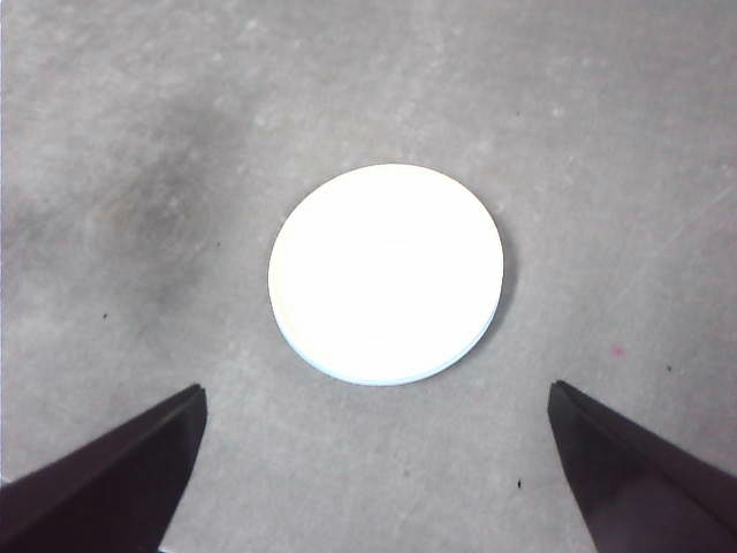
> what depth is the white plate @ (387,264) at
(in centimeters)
approx. 47.7 cm
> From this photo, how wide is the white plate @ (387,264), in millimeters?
approx. 207 mm
